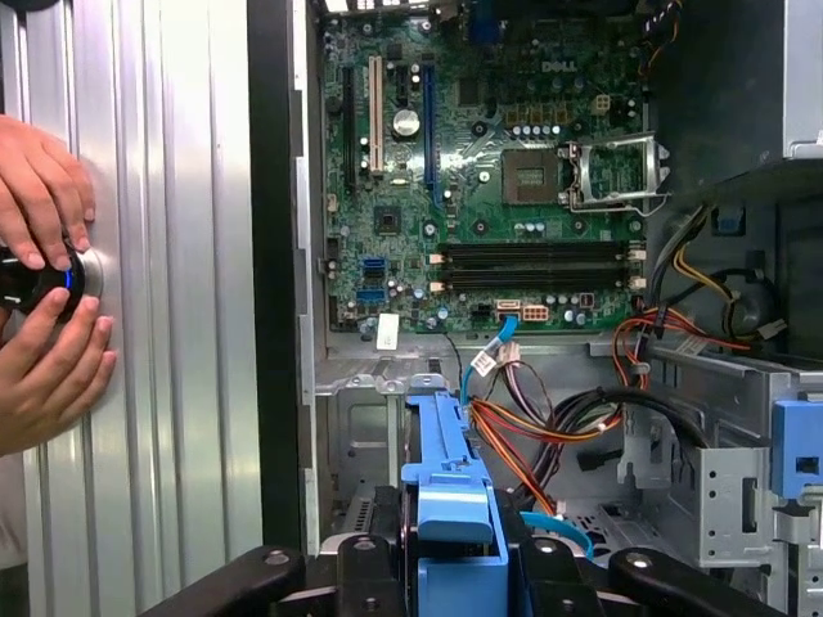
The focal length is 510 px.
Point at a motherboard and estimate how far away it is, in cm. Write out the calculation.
Position in the image: (458, 122)
Edges: (483, 31), (485, 329)
Size in the image = √((485 − 483)² + (329 − 31)²) = 298 px
True size ≈ 22.7 cm
Depth = focal length × true size / size in the image = 510 × 22.7 / 298 = 38.8 cm
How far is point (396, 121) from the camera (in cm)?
38.3
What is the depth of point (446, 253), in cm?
38.4
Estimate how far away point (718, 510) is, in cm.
25.1
